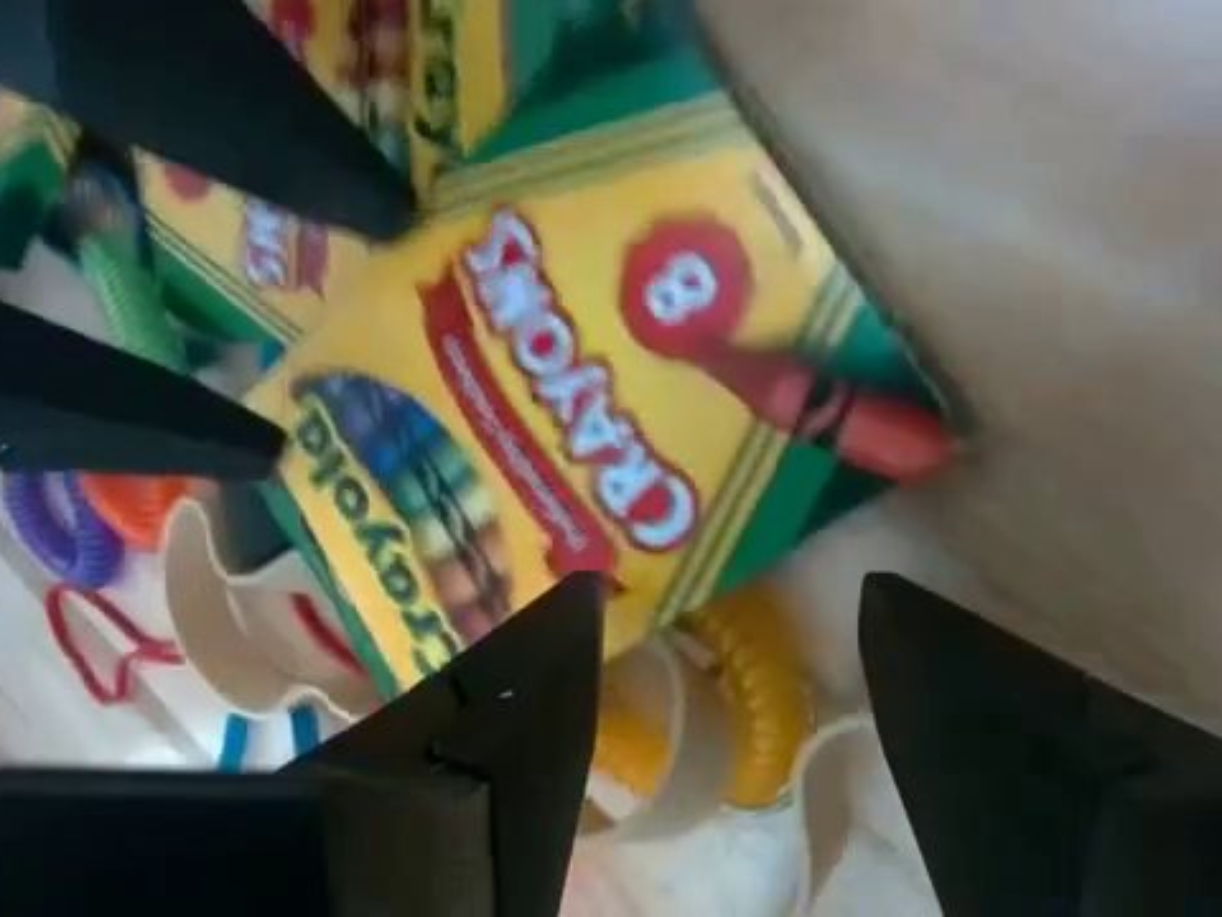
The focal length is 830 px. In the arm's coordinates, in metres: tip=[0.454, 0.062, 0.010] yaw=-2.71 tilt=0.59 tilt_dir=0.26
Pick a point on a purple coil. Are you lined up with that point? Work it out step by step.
Purple coil: at (75, 548)
Where the gripper would land: (735, 602)
Gap right in the image ~ -0.231 m
Gap up in the image ~ -0.045 m (measured parallel to the ground, though from here the point appears above the landing spot)
Image right, in the arm's axes = (cos(yaw), sin(yaw)) = (cos(-2.71), sin(-2.71)) = (-0.908, -0.418)
Image up, in the arm's axes = (-sin(yaw), cos(yaw)) = (0.418, -0.908)
Move = gap right * image right + gap up * image up = -0.231 * (-0.908, -0.418) + (-0.045) * (0.418, -0.908) = (0.191, 0.137) m
Target = tip + move = (0.454, 0.062) + (0.191, 0.137) = (0.645, 0.199) m
Length of the move = sqrt(0.191**2 + 0.137**2) = 0.235 m
Lined up (within 0.02 m)? 0.235 >= 0.02, so no
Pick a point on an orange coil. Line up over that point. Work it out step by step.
Orange coil: at (131, 497)
Where the gripper would land: (735, 602)
Gap right in the image ~ -0.178 m
Gap up in the image ~ -0.018 m (measured parallel to the ground, though from here the point appears above the landing spot)
Image right, in the arm's axes = (cos(yaw), sin(yaw)) = (cos(-2.71), sin(-2.71)) = (-0.908, -0.418)
Image up, in the arm's axes = (-sin(yaw), cos(yaw)) = (0.418, -0.908)
Move = gap right * image right + gap up * image up = -0.178 * (-0.908, -0.418) + (-0.018) * (0.418, -0.908) = (0.154, 0.091) m
Target = tip + move = (0.454, 0.062) + (0.154, 0.091) = (0.608, 0.153) m
Length of the move = sqrt(0.154**2 + 0.091**2) = 0.179 m
Already lined up (within 0.02 m)? 0.179 >= 0.02, so no
